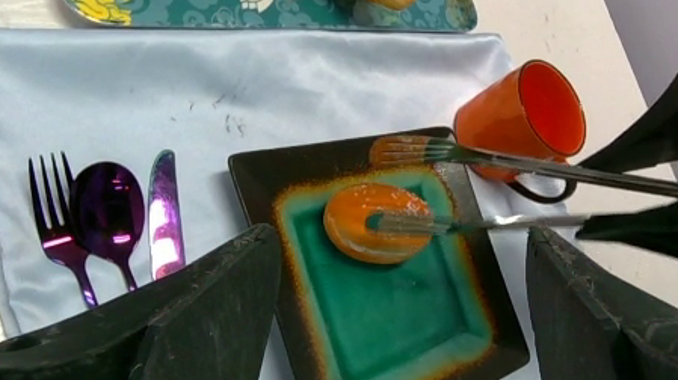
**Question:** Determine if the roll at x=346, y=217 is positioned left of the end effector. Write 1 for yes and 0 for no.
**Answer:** 1

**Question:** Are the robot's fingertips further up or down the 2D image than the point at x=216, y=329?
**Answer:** up

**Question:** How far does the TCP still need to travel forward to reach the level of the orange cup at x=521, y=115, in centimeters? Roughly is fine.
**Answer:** ~26cm

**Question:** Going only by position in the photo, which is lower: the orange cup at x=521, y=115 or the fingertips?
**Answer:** the fingertips

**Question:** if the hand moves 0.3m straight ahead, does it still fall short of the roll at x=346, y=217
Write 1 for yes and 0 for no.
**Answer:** 0

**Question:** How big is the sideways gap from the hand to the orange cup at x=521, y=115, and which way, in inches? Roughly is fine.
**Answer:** right by 3in

